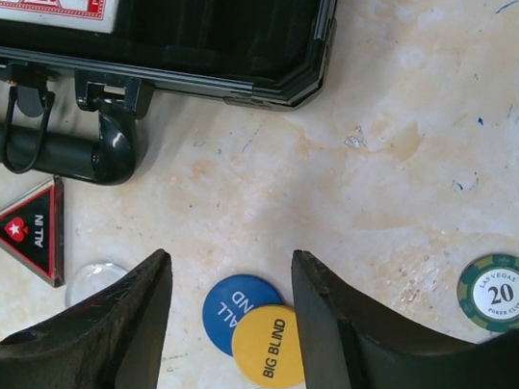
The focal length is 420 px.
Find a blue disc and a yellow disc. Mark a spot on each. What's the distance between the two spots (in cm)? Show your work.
Blue disc: pixel (243, 292), depth: about 23.7 cm
Yellow disc: pixel (266, 333), depth: about 23.1 cm
Gap across the image: about 2.5 cm
Depth gap = 23.7 - 23.1 = 0.6 cm
Straight-line distance = sqrt(gap across the image^2 + depth gap^2) = sqrt(2.5^2 + 0.6^2) = 2.6 cm
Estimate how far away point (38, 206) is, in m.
0.257
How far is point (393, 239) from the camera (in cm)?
22.2
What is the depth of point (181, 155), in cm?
24.4
